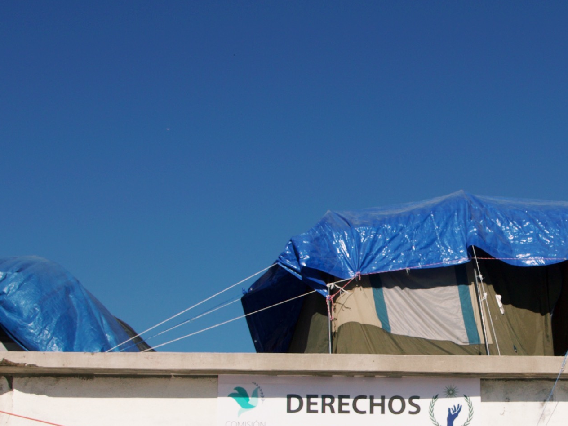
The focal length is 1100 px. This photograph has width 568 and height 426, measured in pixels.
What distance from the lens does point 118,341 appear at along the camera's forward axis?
11581 millimetres

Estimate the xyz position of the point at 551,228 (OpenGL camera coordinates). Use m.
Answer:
(2.59, -0.14, -10.46)

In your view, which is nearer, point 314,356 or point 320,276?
point 314,356

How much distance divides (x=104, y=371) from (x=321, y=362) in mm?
1558

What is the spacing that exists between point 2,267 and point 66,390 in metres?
3.34

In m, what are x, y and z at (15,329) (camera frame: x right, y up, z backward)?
(-2.52, -1.12, -10.92)

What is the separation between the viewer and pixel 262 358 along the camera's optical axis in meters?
8.11

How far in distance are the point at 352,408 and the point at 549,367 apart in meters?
1.52

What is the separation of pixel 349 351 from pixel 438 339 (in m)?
0.88

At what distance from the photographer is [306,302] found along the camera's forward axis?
36.3 ft

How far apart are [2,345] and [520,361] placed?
4.02 meters

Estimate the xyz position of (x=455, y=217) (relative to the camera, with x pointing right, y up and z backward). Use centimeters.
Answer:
(166, -4, -1061)

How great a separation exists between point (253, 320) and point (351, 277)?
2267mm

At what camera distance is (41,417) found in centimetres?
814

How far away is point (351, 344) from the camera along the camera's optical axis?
33.6ft

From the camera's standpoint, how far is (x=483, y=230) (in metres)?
10.5

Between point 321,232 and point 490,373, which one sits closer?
point 490,373

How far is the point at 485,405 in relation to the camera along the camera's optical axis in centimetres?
817

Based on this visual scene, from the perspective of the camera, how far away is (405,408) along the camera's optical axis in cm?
819

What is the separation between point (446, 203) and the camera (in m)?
10.8

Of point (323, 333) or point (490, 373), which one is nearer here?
point (490, 373)
